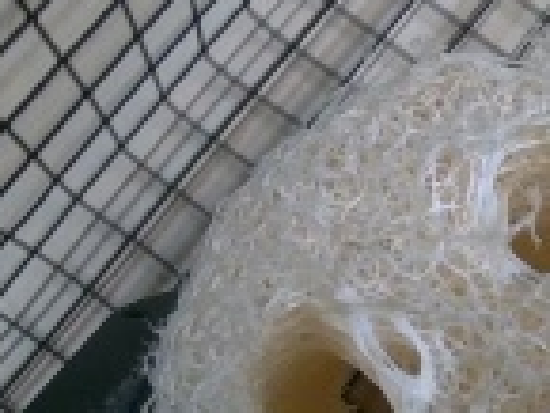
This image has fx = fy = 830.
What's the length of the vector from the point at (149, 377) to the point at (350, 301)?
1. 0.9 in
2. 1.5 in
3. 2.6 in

1. 0.9 in

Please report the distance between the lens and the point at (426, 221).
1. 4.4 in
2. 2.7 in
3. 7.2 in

2. 2.7 in

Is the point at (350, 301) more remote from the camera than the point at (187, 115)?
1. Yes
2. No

2. No

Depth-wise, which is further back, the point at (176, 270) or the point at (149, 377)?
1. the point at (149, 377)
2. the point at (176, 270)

2. the point at (176, 270)

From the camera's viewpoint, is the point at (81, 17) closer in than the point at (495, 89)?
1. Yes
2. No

2. No

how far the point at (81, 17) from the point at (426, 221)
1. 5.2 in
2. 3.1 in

1. 5.2 in

